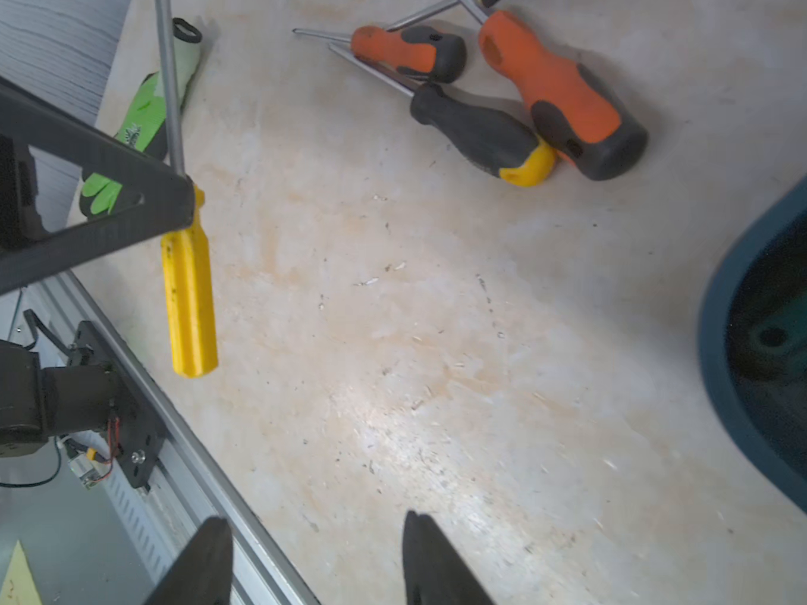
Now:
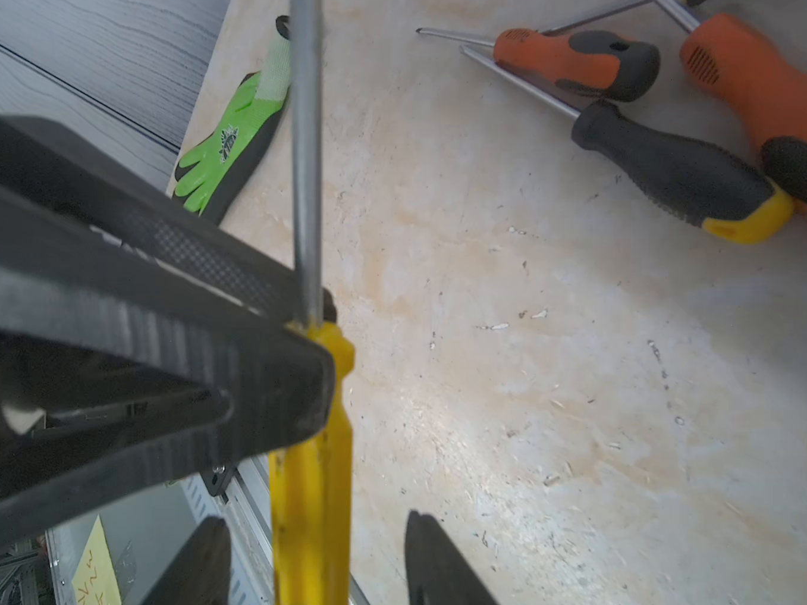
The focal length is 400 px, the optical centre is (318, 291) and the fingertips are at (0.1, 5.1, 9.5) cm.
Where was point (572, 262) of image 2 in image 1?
[421, 219]
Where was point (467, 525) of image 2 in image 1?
[357, 459]
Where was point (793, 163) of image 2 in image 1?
[547, 120]
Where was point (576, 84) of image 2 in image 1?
[409, 69]
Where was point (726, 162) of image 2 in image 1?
[509, 124]
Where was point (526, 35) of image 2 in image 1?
[372, 31]
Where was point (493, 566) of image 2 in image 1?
[379, 489]
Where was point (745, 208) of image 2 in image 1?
[521, 157]
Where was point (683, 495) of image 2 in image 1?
[507, 394]
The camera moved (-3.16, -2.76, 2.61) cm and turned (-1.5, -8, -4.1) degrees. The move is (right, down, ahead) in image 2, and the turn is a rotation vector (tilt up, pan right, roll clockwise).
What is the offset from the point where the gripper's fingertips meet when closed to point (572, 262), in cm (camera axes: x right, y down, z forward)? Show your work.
Same point in image 1: (421, 219)
Lens distortion: small
With the camera's turn undone = (421, 219) rotated by (1.5, 8, 4.1) degrees = (490, 214)
Disparity in x = 490 - 572 = -82 px
Pixels from centre = 490 - 318 = 172 px
Depth = (focal length * move right - pixels from centre * move ahead) / disparity = (400 * (-3.16) - 172 * 2.61) / (-82) = (-1264 - 448.92) / (-82) = -1712.92 / (-82) = 20.9 cm
Right of the camera = (x - centre x) * depth / focal length = (572 - 318) * 20.9 / 400 = 13.3 cm
Down from the camera = (y - centre y) * depth / focal length = (262 - 291) * 20.9 / 400 = -1.5 cm
Offset = (right, down, depth) - fingertips = (13.3, -1.5, 20.9) - (0.1, 5.1, 9.5) = (13.2, -6.6, 11.4) cm
Between the fingers? no
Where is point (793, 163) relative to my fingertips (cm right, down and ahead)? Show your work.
Same point in image 1: (547, 120)
Lens distortion: small
With the camera's turn undone = (547, 120) rotated by (1.5, 8, 4.1) degrees = (646, 110)
Disparity in x = 646 - 793 = -147 px
Pixels from centre = 646 - 318 = 328 px
Depth = (focal length * move right - pixels from centre * move ahead) / disparity = (400 * (-3.16) - 328 * 2.61) / (-147) = (-1264 - 856.08) / (-147) = -2120.08 / (-147) = 14.4 cm
Right of the camera ≈ 17.1 cm
Down from the camera ≈ -4.4 cm
Offset = (right, down, depth) - fingertips = (17.1, -4.4, 14.4) - (0.1, 5.1, 9.5) = (17.0, -9.5, 4.9) cm
Between the fingers? no
